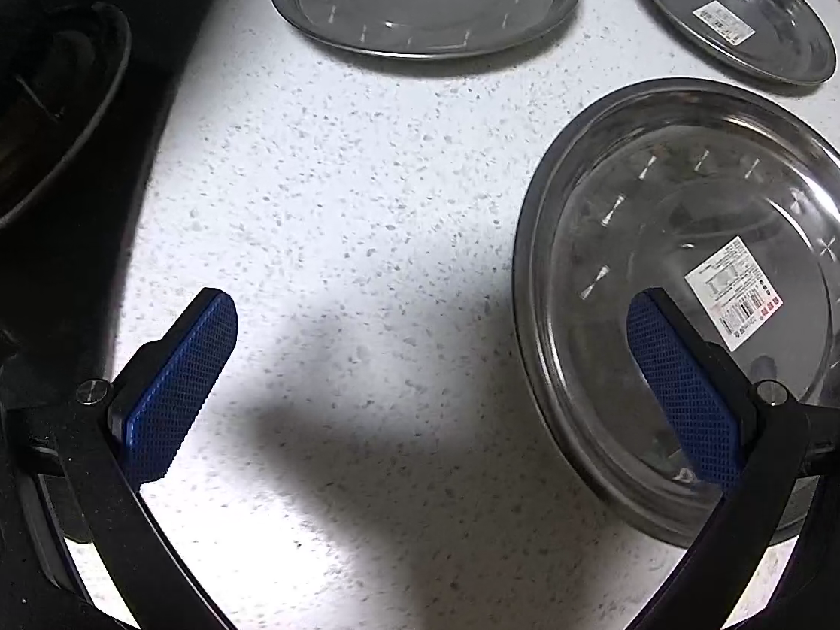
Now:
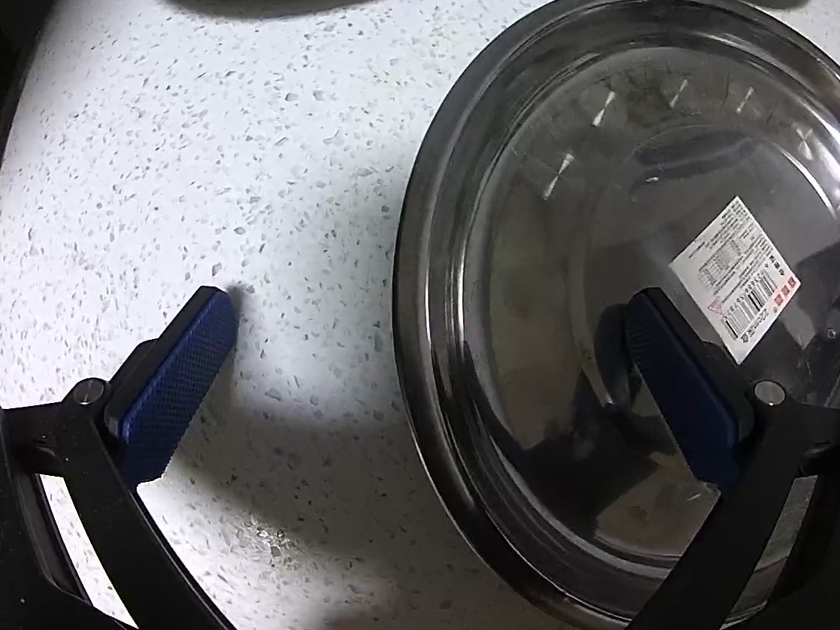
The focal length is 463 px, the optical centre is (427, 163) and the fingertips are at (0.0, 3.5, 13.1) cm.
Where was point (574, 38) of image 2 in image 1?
[630, 116]
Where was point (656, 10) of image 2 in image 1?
[691, 98]
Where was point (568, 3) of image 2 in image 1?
[629, 91]
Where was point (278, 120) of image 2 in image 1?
[419, 154]
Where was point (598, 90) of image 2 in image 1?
[644, 154]
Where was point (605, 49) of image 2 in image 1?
[652, 125]
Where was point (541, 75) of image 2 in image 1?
[606, 141]
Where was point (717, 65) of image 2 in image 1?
[733, 141]
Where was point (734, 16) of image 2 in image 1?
[750, 104]
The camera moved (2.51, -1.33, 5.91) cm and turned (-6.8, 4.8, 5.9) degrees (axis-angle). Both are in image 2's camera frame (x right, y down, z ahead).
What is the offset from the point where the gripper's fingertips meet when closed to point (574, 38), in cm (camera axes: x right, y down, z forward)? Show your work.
Same point in image 1: (630, 116)
Lens distortion: small
Corrected for the turn = (630, 116) rotated by (6.8, -4.8, -5.9) degrees = (581, 43)
Disparity in x = 581 - 574 = 7 px, too small to triangulate
Depth ~ 14.0 cm
Right of the camera ~ 4.7 cm
Down from the camera ~ -4.0 cm
Offset = (right, down, depth) - fingertips = (4.7, -4.0, 14.0) - (0.0, 3.5, 13.1) = (4.7, -7.5, 0.9) cm
Between the fingers? no
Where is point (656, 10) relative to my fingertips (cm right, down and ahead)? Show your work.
Same point in image 1: (691, 98)
Lens distortion: too large to triangulate
Depth ~ 14.4 cm
Right of the camera ~ 8.1 cm
Down from the camera ~ -5.4 cm
Offset = (right, down, depth) - fingertips = (8.1, -5.4, 14.4) - (0.0, 3.5, 13.1) = (8.1, -8.9, 1.3) cm
Between the fingers? no
